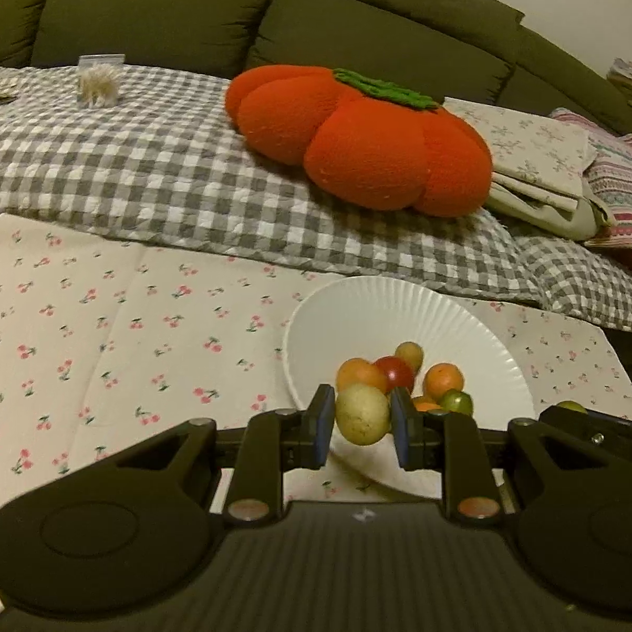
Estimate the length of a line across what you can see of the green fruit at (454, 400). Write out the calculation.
Real size ≈ 2.6 cm
Edges: (440, 397), (473, 405)
Size in pixels = √((473 − 440)² + (405 − 397)²) = 34 px
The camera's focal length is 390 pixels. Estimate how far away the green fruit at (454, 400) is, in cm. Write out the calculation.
Depth = focal length × real size / size in pixels = 390 × 2.6 / 34 = 29.8 cm
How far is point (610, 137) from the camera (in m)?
0.695
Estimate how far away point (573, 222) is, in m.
0.602
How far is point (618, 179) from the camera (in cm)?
61.6
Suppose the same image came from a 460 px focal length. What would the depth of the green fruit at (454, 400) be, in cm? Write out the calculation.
Depth = focal length × real size / size in pixels = 460 × 2.6 / 34 = 35.2 cm
